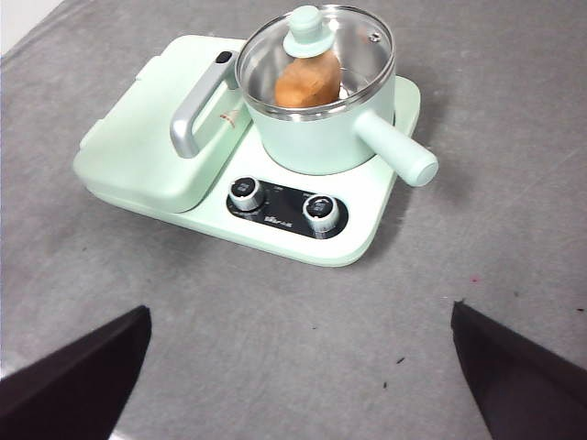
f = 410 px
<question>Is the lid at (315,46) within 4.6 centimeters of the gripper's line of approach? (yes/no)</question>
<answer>no</answer>
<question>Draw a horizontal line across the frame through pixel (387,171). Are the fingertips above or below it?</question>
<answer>below</answer>
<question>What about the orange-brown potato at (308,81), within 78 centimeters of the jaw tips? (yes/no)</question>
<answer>yes</answer>
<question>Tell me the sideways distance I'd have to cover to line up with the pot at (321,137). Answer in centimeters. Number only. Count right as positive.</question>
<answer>1.9</answer>
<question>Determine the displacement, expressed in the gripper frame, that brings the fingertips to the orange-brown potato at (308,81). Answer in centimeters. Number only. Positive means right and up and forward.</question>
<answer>(0.7, 5.2, 31.5)</answer>
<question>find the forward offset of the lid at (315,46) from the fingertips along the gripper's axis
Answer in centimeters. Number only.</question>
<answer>29.7</answer>
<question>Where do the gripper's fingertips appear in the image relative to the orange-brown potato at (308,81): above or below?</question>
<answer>below</answer>
